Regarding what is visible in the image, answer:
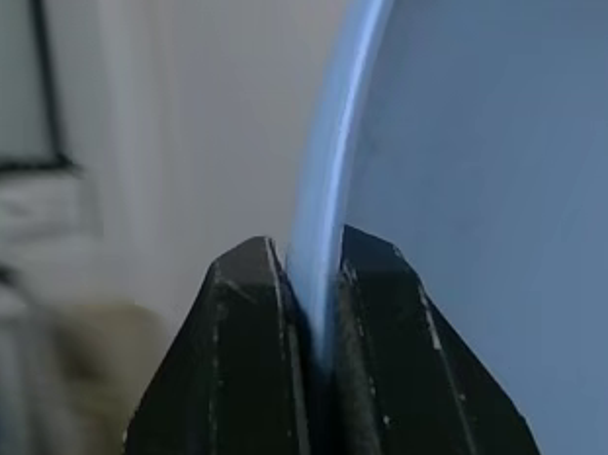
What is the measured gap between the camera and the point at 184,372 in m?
0.068

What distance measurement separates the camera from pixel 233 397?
65 mm

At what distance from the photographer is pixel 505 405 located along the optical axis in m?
0.069

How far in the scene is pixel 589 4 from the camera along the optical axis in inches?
5.77

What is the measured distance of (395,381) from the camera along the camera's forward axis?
6.8 centimetres

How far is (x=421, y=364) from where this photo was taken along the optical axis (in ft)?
0.228

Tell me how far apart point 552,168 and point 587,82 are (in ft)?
0.065

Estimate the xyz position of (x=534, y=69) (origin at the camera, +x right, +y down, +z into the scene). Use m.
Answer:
(0.039, -0.027, 0.137)

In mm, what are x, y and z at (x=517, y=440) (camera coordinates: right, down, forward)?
(18, 18, 67)

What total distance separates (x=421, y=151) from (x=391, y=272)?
46 millimetres

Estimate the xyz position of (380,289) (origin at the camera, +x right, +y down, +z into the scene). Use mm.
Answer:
(7, 6, 75)

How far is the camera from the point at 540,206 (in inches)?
5.50

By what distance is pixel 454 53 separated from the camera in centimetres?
12.2

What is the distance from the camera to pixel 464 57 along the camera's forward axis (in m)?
0.124
